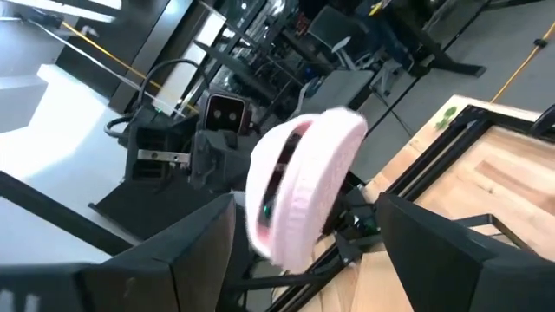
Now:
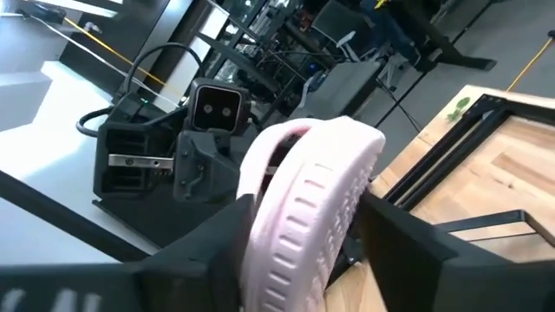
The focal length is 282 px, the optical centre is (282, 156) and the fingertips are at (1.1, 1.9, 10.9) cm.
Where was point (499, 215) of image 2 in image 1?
[473, 218]
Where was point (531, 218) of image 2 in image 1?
[498, 221]
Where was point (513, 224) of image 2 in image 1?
[483, 226]
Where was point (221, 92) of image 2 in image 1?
[229, 100]
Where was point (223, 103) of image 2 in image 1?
[230, 109]
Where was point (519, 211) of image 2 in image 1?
[488, 214]
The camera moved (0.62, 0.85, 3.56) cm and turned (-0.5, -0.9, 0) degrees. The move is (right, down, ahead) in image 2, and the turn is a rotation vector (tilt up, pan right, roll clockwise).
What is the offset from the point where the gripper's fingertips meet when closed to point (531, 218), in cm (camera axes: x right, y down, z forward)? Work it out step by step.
Same point in image 1: (498, 221)
Lens distortion: small
Without the rotation = (498, 221) rotated by (0.5, 0.9, 0) degrees = (505, 219)
Parallax in x = 505 - 531 = -26 px
Pixels from centre = 505 - 282 = 223 px
Depth = (focal length × move right - pixels from centre × move ahead) / parallax = (282 × 0.62 - 223 × 3.56) / (-26) = (174.84 - 793.88) / (-26) = -619.04 / (-26) = 23.8 cm
Right of the camera ≈ 21.2 cm
Down from the camera ≈ 5.3 cm
From the fingertips = (right, down, depth) - fingertips = (21.2, 5.3, 23.8) - (1.1, 1.9, 10.9) = (20.1, 3.4, 12.9) cm
Between the fingers? no
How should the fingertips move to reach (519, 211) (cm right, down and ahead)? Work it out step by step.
Same point in image 1: (488, 214)
Lens distortion: small
Without the rotation = (488, 214) rotated by (0.5, 0.9, 0) degrees = (494, 212)
Parallax in x = 494 - 519 = -25 px
Pixels from centre = 494 - 282 = 212 px
Depth = (focal length × move right - pixels from centre × move ahead) / parallax = (282 × 0.62 - 212 × 3.56) / (-25) = (174.84 - 754.72) / (-25) = -579.88 / (-25) = 23.2 cm
Right of the camera ≈ 19.7 cm
Down from the camera ≈ 4.5 cm
From the fingertips = (right, down, depth) - fingertips = (19.7, 4.5, 23.2) - (1.1, 1.9, 10.9) = (18.6, 2.6, 12.3) cm
Between the fingers? no
